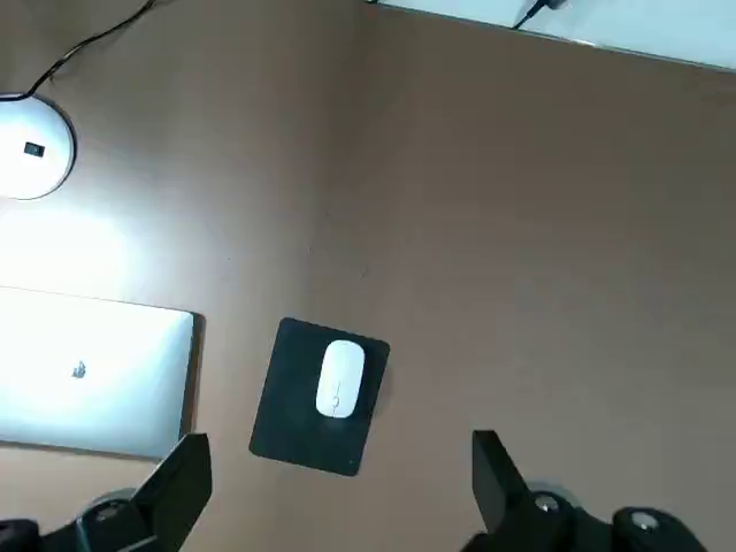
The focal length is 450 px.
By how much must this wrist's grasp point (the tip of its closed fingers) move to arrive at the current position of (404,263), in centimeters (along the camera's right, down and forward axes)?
(5.9, -7.5, 49.1)

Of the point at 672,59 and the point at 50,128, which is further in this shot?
the point at 672,59

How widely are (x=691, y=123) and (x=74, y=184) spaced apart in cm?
89.8

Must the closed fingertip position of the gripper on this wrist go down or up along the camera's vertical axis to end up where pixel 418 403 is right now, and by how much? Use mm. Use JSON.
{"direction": "down", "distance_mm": 131}

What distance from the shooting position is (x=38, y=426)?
24.60 inches

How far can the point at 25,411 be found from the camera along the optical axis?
623 mm

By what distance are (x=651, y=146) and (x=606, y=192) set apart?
9.6cm

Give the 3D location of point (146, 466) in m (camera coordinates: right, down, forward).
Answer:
(-0.324, 0.274, 0.642)

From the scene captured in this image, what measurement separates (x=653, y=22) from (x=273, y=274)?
0.66 metres

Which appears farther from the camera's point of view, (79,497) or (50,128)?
(79,497)

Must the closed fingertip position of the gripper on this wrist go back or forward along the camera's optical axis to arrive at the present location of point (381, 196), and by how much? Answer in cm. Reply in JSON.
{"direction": "forward", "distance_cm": 48.4}

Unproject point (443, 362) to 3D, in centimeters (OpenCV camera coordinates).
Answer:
(10.9, 12.5, 65.7)

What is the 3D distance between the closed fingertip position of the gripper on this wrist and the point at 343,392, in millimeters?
492

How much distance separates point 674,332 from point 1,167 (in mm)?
992

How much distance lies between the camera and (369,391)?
0.65 meters

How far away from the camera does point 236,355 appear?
641 mm

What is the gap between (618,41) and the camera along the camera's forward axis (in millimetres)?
645

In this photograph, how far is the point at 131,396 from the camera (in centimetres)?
62.9

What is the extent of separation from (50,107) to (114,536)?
703 millimetres

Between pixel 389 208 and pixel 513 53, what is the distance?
0.944ft

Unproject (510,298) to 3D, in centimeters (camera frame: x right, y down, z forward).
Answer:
(20.7, 3.0, 65.7)

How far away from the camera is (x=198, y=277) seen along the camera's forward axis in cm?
63.2

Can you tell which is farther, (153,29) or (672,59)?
(672,59)

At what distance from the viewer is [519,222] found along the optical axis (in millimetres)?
652

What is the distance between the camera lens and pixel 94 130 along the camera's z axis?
2.014ft
